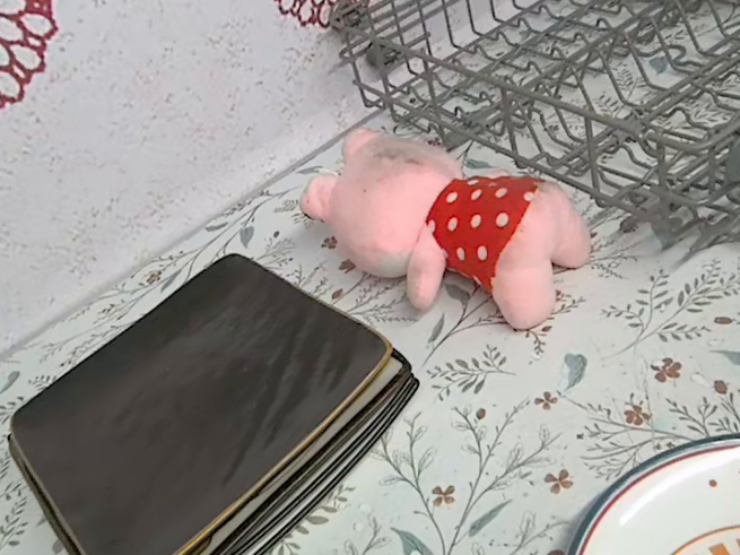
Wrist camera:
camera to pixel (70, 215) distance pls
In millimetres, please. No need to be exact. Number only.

706

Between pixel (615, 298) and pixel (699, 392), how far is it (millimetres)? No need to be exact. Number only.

89

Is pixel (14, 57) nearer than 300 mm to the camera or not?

No.

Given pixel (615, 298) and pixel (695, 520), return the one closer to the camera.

pixel (695, 520)

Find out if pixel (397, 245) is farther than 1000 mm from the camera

No.

